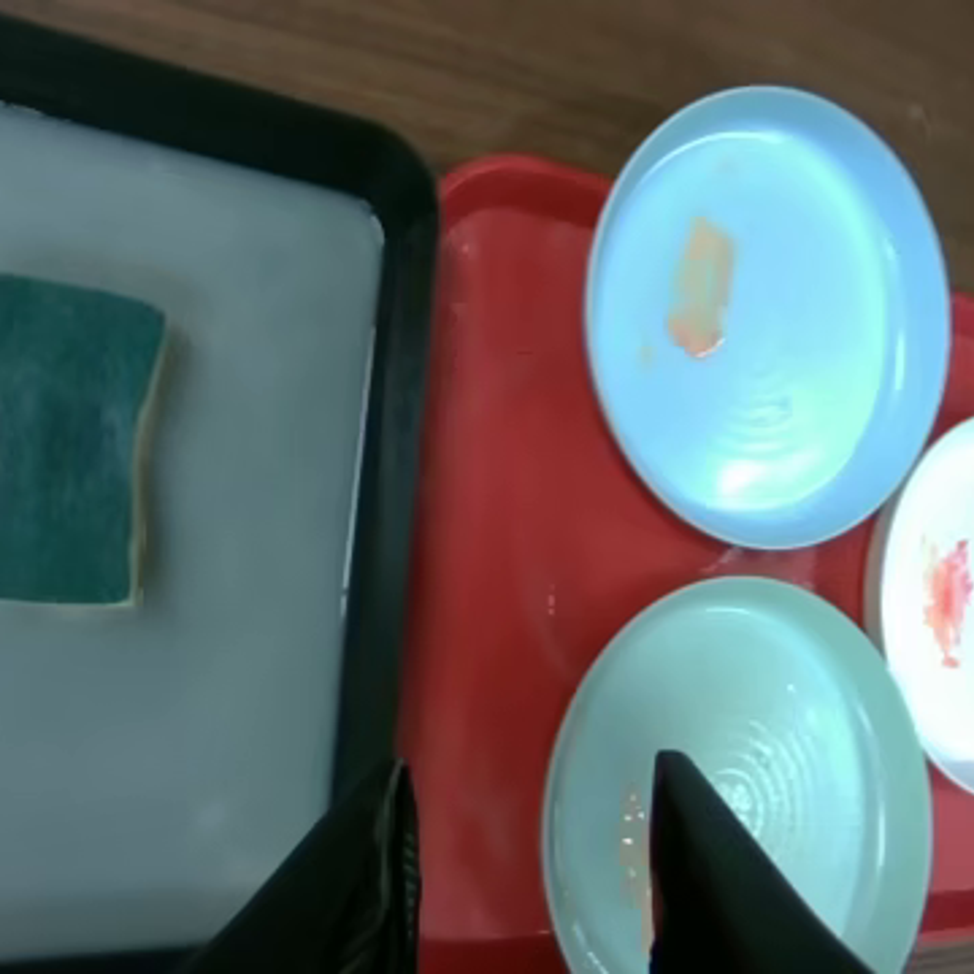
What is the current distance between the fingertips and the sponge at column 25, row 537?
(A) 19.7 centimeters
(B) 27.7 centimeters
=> A
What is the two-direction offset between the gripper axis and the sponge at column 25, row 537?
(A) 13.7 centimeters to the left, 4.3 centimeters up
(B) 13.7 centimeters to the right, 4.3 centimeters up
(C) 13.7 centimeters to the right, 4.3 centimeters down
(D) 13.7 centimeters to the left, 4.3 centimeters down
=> D
